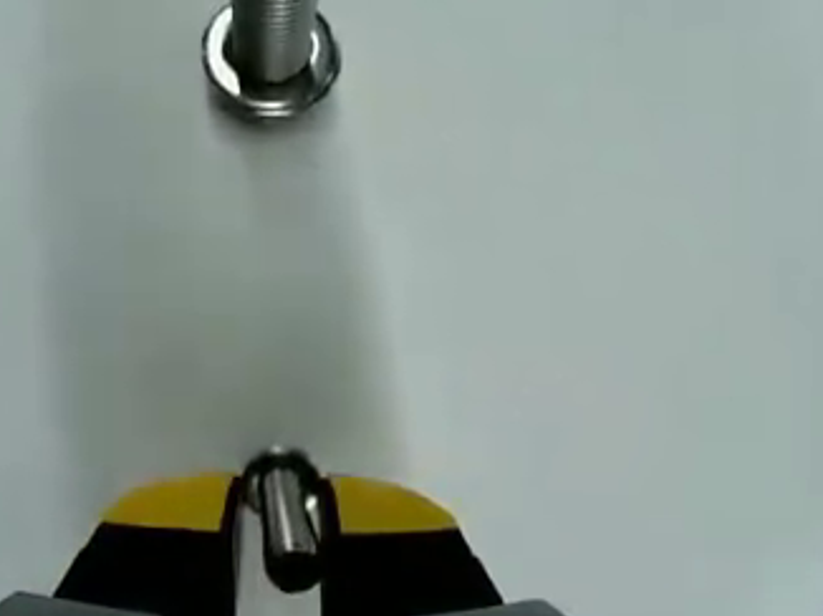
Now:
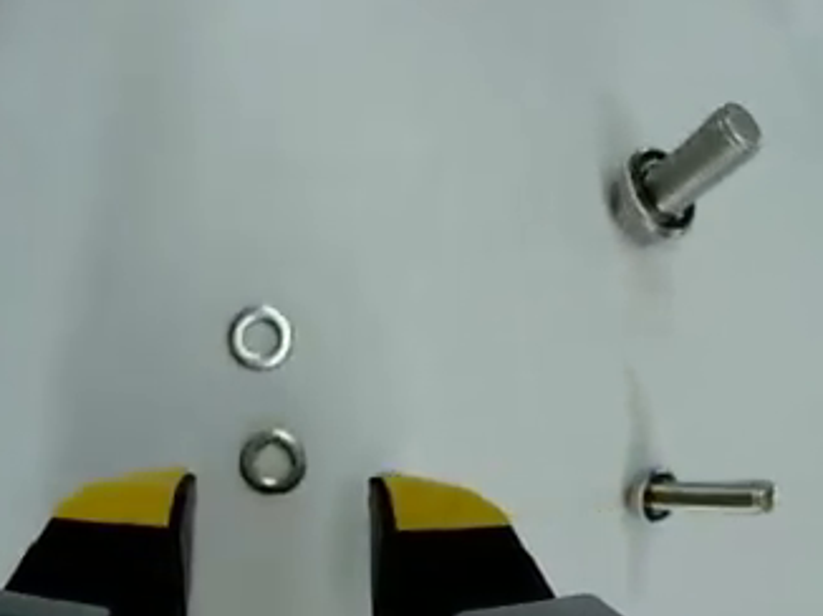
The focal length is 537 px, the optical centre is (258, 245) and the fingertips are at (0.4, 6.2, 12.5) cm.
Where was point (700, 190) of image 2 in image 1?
[296, 40]
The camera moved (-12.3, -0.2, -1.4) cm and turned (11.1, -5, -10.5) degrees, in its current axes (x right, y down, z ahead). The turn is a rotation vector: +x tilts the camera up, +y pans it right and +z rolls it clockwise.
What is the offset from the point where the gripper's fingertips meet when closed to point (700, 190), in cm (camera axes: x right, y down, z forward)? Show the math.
Same point in image 1: (296, 40)
Lens distortion: too large to triangulate
Depth by eye: about 13.4 cm
Right of the camera: about 14.8 cm
Down from the camera: about -1.8 cm
From the fingertips = (right, down, depth) - fingertips = (14.8, -1.8, 13.4) - (0.4, 6.2, 12.5) = (14.4, -8.0, 0.9) cm
Between the fingers? no
